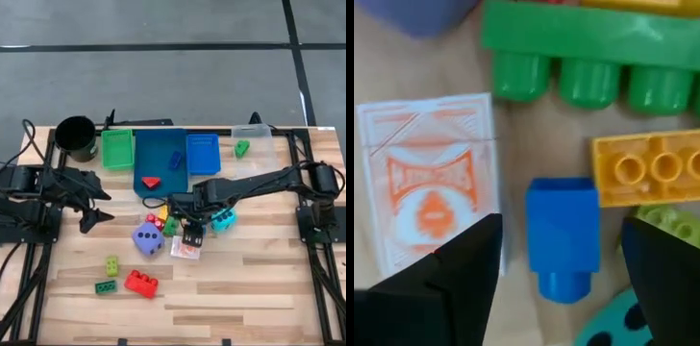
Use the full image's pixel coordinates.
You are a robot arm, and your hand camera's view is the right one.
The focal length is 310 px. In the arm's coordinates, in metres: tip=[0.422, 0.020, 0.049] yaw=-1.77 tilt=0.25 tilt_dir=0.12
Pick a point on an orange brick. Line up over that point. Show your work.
Orange brick: pixel (667, 166)
Where the gripper would land: (562, 209)
Gap right in the image ≈ 0.047 m
Gap up in the image ≈ 0.018 m
Image right, in the arm's axes = (cos(yaw), sin(yaw)) = (cos(-1.77), sin(-1.77)) = (-0.198, -0.980)
Image up, in the arm's axes = (-sin(yaw), cos(yaw)) = (0.980, -0.198)
Move = gap right × image right + gap up × image up = 0.047 × (-0.198, -0.980) + 0.018 × (0.980, -0.198) = (0.008, -0.050) m
Goal = tip + move = (0.422, 0.020) + (0.008, -0.050) = (0.430, -0.030) m
Length of the move = √(0.008² + (-0.050)²) = 0.051 m
Already lined up (within 0.02 m)? 0.051 ≥ 0.02, so no
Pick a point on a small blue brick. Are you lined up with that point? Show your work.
Small blue brick: pixel (564, 236)
Where the gripper would land: (562, 209)
Gap right in the image ≈ 0.001 m
Gap up in the image ≈ -0.013 m
Image right, in the arm's axes = (cos(yaw), sin(yaw)) = (cos(-1.77), sin(-1.77)) = (-0.198, -0.980)
Image up, in the arm's axes = (-sin(yaw), cos(yaw)) = (0.980, -0.198)
Move = gap right × image right + gap up × image up = 0.001 × (-0.198, -0.980) + (-0.013) × (0.980, -0.198) = (-0.013, 0.002) m
Goal = tip + move = (0.422, 0.020) + (-0.013, 0.002) = (0.409, 0.022) m
Length of the move = √((-0.013)² + 0.002²) = 0.013 m
Lined up (within 0.02 m)? 0.013 < 0.02, so yes
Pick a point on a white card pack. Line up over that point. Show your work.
White card pack: pixel (432, 187)
Where the gripper would land: (562, 209)
Gap right in the image ≈ -0.064 m
Gap up in the image ≈ 0.007 m
Image right, in the arm's axes = (cos(yaw), sin(yaw)) = (cos(-1.77), sin(-1.77)) = (-0.198, -0.980)
Image up, in the arm's axes = (-sin(yaw), cos(yaw)) = (0.980, -0.198)
Move = gap right × image right + gap up × image up = -0.064 × (-0.198, -0.980) + 0.007 × (0.980, -0.198) = (0.020, 0.061) m
Goal = tip + move = (0.422, 0.020) + (0.020, 0.061) = (0.442, 0.081) m
Length of the move = √(0.020² + 0.061²) = 0.064 m
Already lined up (within 0.02 m)? 0.064 ≥ 0.02, so no
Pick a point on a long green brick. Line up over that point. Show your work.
Long green brick: pixel (643, 58)
Where the gripper would land: (562, 209)
Gap right in the image ≈ 0.032 m
Gap up in the image ≈ 0.064 m
Image right, in the arm's axes = (cos(yaw), sin(yaw)) = (cos(-1.77), sin(-1.77)) = (-0.198, -0.980)
Image up, in the arm's axes = (-sin(yaw), cos(yaw)) = (0.980, -0.198)
Move = gap right × image right + gap up × image up = 0.032 × (-0.198, -0.980) + 0.064 × (0.980, -0.198) = (0.056, -0.044) m
Goal = tip + move = (0.422, 0.020) + (0.056, -0.044) = (0.478, -0.024) m
Length of the move = √(0.056² + (-0.044)²) = 0.071 m
Already lined up (within 0.02 m)? 0.071 ≥ 0.02, so no
